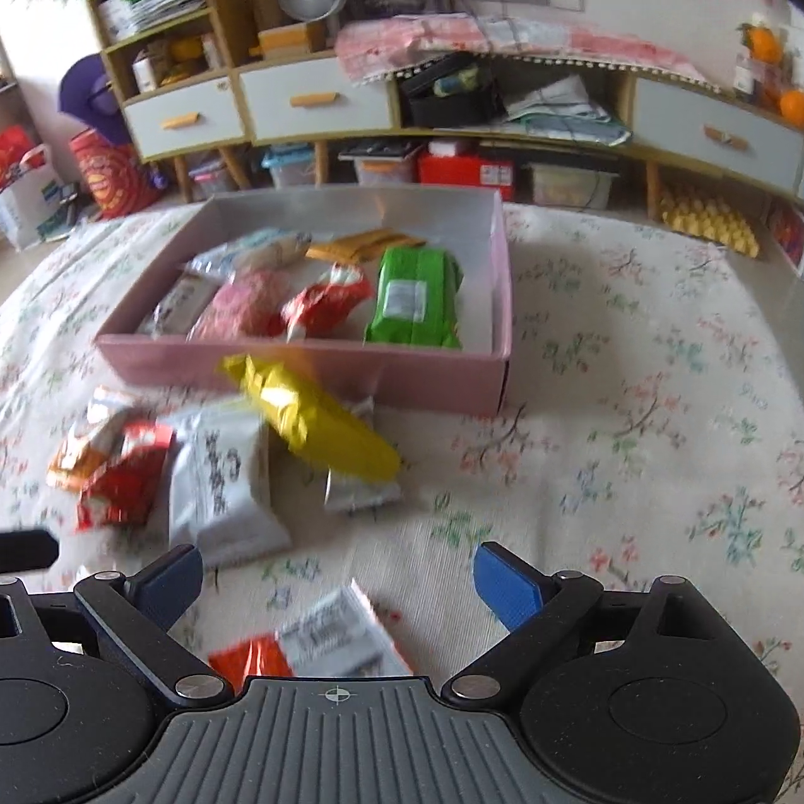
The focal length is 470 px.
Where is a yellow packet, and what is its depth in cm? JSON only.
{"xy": [313, 420], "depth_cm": 17.5}
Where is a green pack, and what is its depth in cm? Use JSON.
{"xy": [414, 297], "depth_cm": 24.2}
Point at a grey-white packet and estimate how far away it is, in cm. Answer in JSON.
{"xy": [228, 486], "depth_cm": 21.1}
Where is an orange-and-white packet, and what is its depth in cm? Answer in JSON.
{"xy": [320, 641], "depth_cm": 17.7}
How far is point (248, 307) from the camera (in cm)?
28.6
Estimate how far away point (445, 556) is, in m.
0.201
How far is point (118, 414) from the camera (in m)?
0.267
